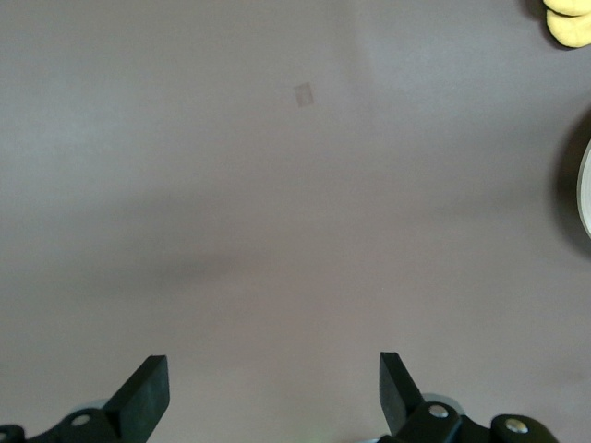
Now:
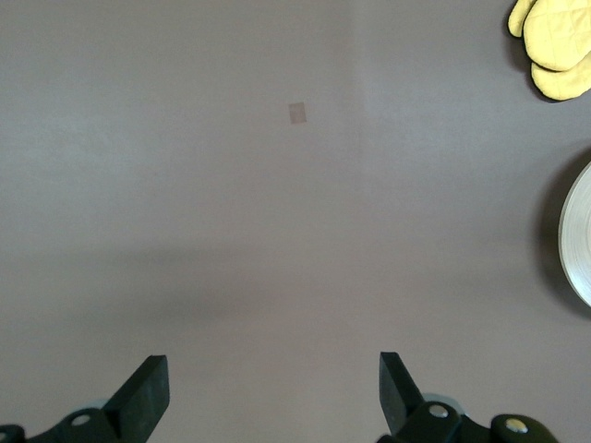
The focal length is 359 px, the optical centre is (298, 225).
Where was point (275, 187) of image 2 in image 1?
[290, 174]
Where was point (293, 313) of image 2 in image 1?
[321, 292]
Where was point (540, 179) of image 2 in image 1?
[557, 133]
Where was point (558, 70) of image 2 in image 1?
[576, 15]
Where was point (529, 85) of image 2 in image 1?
[545, 34]
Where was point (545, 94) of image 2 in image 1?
[561, 43]
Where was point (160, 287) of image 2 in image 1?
[190, 284]
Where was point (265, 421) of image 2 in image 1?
[306, 390]
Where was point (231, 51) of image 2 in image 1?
[226, 36]
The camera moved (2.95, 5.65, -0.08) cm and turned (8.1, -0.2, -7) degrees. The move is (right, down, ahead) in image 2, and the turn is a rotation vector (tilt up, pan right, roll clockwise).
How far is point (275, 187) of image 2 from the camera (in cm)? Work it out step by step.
Match in image 1: (290, 174)
Lens distortion: small
Corrected for the turn = (290, 174) rotated by (-8.1, 0.2, 7) degrees = (294, 224)
Parallax in y = 224 - 187 = 37 px
Pixels from centre = 224 - 225 = -1 px
Depth = (focal length × move down - pixels from centre × move ahead) / parallax = (359 × 5.65 - (-1) × (-0.08)) / 37 = (2028.35 - 0.08) / 37 = 2028.27 / 37 = 54.8 cm
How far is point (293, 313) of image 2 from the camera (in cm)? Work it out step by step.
Match in image 1: (321, 292)
Lens distortion: small
Corrected for the turn = (321, 292) rotated by (-8.1, 0.2, 7) degrees = (311, 349)
Parallax in y = 349 - 313 = 36 px
Pixels from centre = 349 - 225 = 124 px
Depth = (focal length × move down - pixels from centre × move ahead) / parallax = (359 × 5.65 - 124 × (-0.08)) / 36 = (2028.35 - (-9.92)) / 36 = 2038.27 / 36 = 56.6 cm
